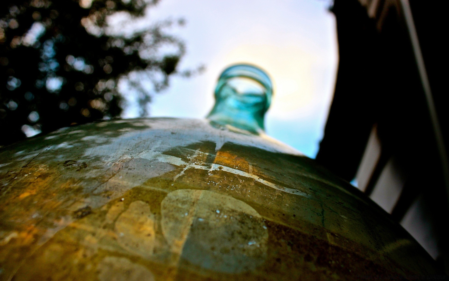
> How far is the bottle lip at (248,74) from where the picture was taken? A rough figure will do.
298 mm.
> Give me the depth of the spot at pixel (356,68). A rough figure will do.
224 mm.
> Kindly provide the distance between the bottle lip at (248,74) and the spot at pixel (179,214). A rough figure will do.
221 mm.
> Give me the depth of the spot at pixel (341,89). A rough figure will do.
239 mm.
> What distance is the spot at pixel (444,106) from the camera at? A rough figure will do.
193 mm.
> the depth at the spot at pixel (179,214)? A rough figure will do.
102 mm.
